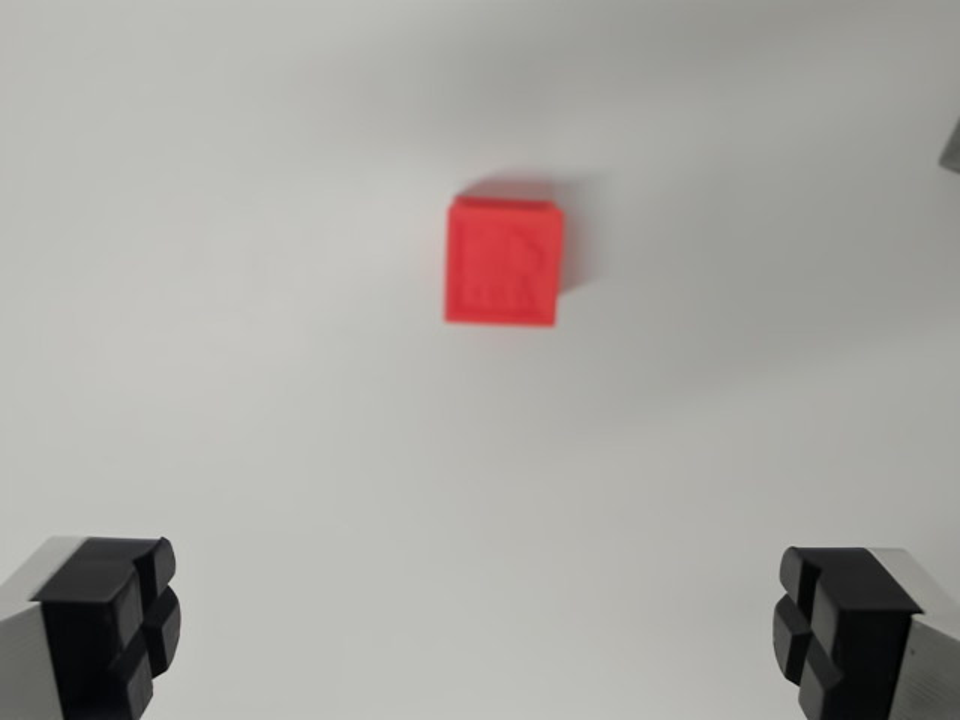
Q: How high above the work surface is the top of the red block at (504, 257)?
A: Approximately 0.051 metres
